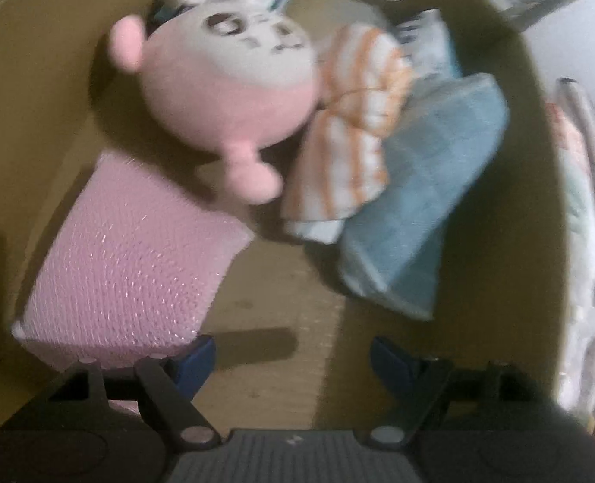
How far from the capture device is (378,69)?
0.514 ft

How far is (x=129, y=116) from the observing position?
168 mm

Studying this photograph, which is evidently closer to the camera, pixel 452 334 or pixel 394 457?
pixel 394 457

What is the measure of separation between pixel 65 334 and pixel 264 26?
169 mm

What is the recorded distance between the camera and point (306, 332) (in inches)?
7.55

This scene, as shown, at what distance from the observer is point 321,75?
164 millimetres

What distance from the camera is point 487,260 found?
0.625 ft

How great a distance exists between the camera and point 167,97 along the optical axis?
13.2 cm

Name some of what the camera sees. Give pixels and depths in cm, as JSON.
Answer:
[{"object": "orange-striped cloth", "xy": [351, 144], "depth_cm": 16.0}, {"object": "pink plush toy", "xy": [225, 92], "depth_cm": 12.9}, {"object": "folded blue towel", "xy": [415, 200], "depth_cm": 17.8}]

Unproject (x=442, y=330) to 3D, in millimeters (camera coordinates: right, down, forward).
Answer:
(102, 61, 204)

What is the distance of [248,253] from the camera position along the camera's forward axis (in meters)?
0.187

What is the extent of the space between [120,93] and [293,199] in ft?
0.430

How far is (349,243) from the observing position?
185 millimetres

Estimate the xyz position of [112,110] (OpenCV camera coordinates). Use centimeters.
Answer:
(-11.3, -8.3, 16.4)

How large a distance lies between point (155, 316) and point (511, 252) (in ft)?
0.681

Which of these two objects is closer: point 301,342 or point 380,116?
point 380,116

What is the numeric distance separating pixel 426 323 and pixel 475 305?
4.4 centimetres

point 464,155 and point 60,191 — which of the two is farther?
point 464,155
